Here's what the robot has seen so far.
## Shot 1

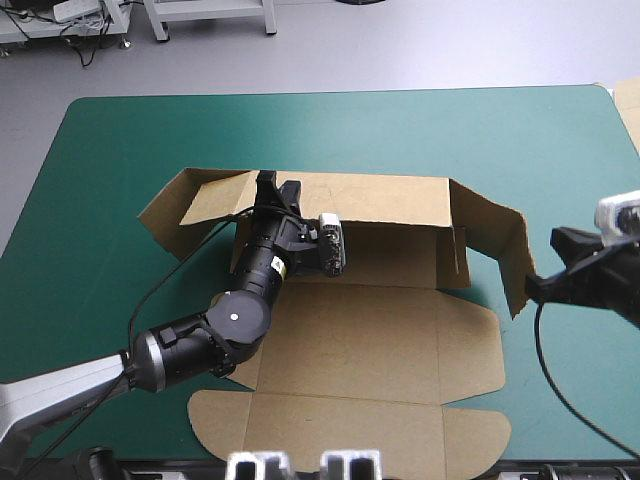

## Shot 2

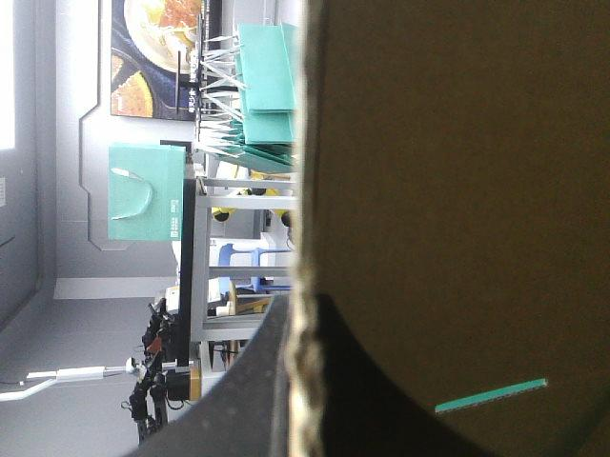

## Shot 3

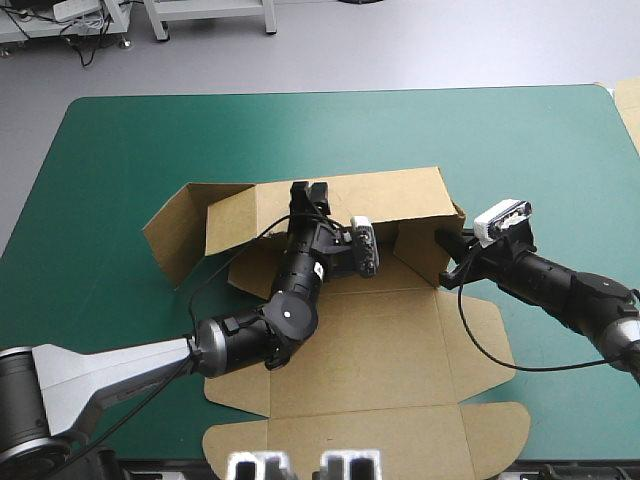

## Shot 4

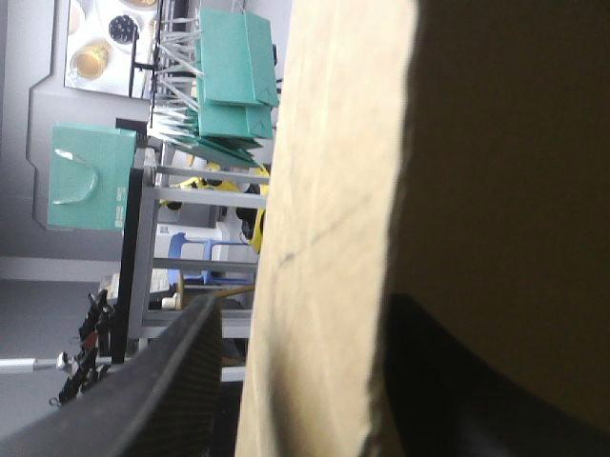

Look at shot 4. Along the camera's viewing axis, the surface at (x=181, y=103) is 2.38 meters out.
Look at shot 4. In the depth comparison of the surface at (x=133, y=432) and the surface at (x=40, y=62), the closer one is the surface at (x=133, y=432).
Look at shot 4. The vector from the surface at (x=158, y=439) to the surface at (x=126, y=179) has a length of 2.45 meters.
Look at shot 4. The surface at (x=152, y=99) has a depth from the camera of 2.39 meters.
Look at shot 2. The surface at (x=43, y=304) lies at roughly 6.57 meters from the camera.
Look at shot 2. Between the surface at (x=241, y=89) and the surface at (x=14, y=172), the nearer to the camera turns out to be the surface at (x=241, y=89).
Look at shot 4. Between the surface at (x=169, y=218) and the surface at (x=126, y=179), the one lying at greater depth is the surface at (x=169, y=218).
